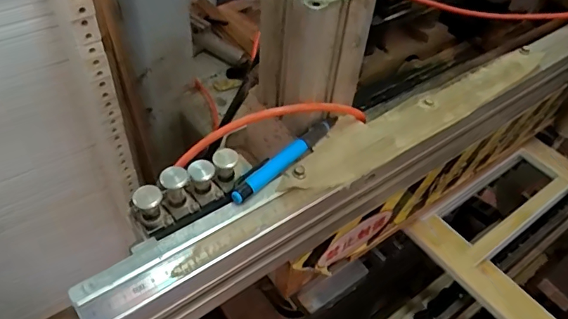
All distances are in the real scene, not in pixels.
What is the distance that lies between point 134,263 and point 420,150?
0.875ft

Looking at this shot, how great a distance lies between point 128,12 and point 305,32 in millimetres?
554

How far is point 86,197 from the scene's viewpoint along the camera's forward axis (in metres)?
0.68

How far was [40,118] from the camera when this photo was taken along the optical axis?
1.807ft

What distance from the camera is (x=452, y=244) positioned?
570mm

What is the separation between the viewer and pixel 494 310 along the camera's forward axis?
1.677 feet

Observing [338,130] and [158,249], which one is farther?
[338,130]

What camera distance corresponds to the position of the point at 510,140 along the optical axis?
0.61 m

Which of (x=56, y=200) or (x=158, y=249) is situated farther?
(x=56, y=200)

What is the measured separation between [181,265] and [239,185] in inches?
2.75

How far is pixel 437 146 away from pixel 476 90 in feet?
0.22

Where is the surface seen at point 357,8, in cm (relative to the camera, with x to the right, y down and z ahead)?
(5.2, -10.7, 32.2)

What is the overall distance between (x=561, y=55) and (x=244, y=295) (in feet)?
2.58

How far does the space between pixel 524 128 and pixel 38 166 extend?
653 mm

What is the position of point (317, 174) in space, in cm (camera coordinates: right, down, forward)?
(2.6, 1.2, 35.7)

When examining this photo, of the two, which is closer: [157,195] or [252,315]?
[157,195]

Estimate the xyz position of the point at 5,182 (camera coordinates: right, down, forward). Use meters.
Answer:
(-0.361, 0.030, 0.588)

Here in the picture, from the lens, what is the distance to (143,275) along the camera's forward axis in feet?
0.96

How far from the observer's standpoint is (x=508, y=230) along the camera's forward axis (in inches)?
23.25

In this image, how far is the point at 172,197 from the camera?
1.053 ft

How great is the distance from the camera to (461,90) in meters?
0.44

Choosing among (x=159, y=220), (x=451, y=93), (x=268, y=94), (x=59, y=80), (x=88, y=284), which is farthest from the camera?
(x=59, y=80)

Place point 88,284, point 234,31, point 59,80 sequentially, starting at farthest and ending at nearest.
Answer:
point 234,31, point 59,80, point 88,284
